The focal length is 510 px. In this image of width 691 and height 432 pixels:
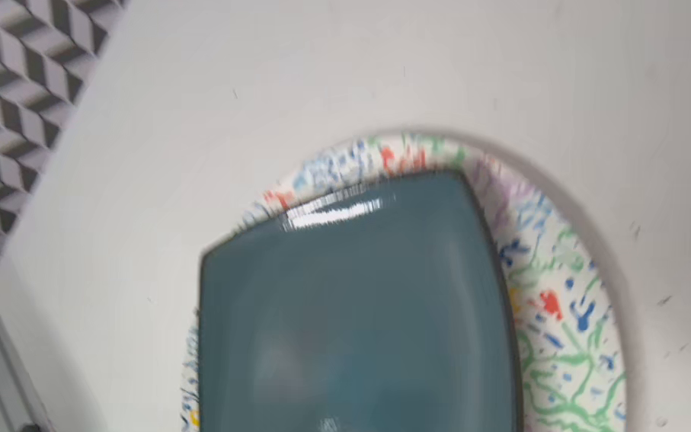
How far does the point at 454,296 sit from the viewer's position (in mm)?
233

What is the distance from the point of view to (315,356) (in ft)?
0.858

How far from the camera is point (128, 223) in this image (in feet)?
1.270

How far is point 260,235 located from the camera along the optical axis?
28.9cm

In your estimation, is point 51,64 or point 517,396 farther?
point 51,64

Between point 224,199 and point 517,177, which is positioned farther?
point 224,199

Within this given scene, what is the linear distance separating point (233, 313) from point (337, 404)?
80 millimetres

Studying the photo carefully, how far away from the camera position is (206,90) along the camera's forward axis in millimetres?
387

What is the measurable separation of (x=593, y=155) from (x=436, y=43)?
0.105 m

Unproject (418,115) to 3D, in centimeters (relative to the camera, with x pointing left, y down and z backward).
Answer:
(-3.9, -4.8, -29.7)

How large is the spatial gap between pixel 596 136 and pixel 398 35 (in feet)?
0.410

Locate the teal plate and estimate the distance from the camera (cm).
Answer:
[354,381], 24.8 cm

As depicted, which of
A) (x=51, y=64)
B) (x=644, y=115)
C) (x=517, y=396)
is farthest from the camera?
(x=51, y=64)

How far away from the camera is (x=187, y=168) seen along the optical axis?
0.373 meters

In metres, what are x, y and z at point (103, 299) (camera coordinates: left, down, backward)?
(0.187, 0.061, -0.377)

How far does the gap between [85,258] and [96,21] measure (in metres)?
0.207

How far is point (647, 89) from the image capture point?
0.248m

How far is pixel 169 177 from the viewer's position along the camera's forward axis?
14.94 inches
